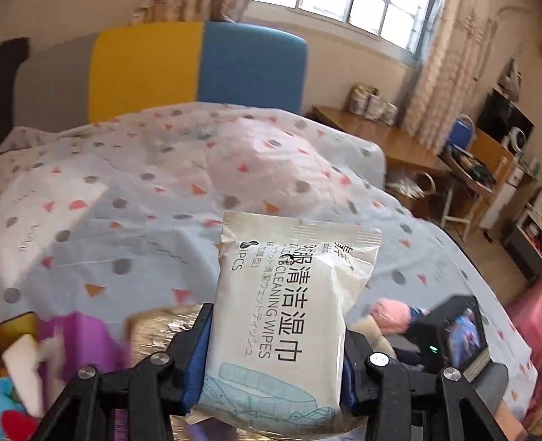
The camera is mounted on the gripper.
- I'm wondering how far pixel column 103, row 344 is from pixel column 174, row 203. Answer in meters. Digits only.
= 0.361
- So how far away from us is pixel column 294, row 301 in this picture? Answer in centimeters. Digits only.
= 9.4
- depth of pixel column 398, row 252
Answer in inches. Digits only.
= 18.6
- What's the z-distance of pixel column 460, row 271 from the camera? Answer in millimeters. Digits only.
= 466
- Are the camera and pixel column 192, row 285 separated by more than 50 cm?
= No
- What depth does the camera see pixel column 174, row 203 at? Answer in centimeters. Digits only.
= 47.5
